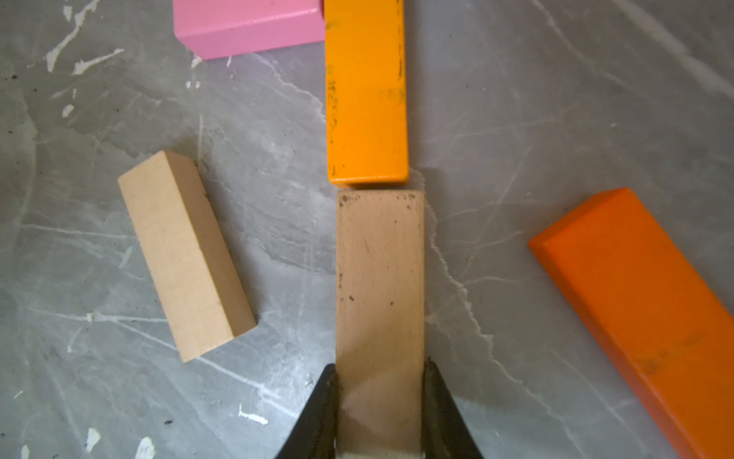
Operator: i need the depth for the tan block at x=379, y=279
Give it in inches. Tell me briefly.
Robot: Maybe 3.3 inches.
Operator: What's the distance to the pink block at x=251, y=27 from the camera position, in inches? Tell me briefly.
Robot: The camera is 3.9 inches from the pink block at x=251, y=27.
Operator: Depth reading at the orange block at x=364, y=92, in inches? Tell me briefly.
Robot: It's 3.5 inches away.
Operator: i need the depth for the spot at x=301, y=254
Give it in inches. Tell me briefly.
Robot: It's 4.2 inches away.
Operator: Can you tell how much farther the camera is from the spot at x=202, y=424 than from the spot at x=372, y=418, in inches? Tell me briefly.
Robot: The spot at x=202, y=424 is 1.2 inches farther back.
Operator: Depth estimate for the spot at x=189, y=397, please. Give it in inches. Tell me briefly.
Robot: The camera is 4.5 inches from the spot at x=189, y=397.
